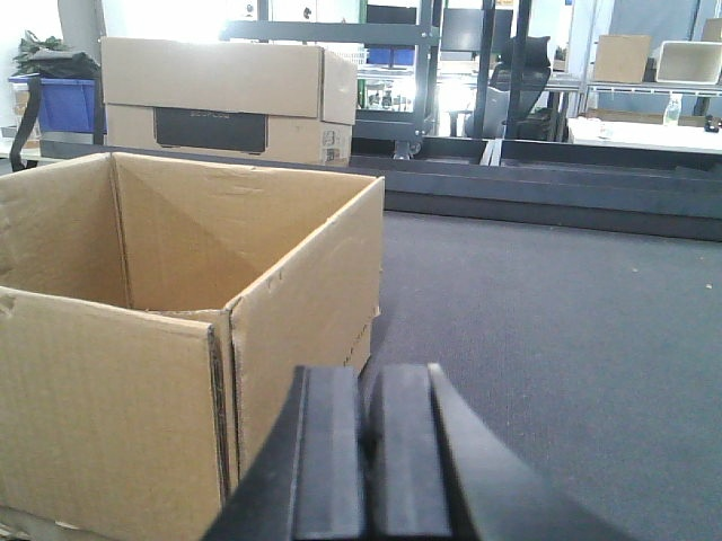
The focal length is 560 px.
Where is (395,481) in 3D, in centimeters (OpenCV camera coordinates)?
(0.5, 3.2, 7.8)

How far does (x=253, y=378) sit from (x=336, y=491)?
0.726ft

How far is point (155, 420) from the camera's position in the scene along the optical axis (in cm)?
28.3

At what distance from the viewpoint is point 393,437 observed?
0.282 ft

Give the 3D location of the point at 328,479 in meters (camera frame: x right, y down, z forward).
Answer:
(-0.005, 0.031, 0.076)

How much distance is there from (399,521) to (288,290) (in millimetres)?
250

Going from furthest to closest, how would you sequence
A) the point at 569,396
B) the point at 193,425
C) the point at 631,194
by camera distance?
the point at 631,194, the point at 569,396, the point at 193,425

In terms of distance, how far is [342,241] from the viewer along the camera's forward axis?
41.2 cm

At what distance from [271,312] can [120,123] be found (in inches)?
40.87

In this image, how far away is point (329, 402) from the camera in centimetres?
9.3

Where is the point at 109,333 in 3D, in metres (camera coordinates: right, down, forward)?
(-0.121, 0.039, 0.269)

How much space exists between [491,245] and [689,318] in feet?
1.00

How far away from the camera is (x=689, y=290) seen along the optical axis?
0.76 metres

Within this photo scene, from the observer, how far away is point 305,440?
0.277ft

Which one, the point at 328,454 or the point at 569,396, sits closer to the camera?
the point at 328,454

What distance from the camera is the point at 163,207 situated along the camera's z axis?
0.60m

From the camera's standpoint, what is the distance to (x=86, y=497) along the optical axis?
32.0cm

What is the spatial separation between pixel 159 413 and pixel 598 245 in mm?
802

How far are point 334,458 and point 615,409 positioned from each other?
0.50 meters

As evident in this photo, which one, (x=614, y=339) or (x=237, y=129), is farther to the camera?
(x=237, y=129)

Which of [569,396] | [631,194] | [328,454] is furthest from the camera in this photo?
[631,194]

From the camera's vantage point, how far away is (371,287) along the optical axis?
534 mm
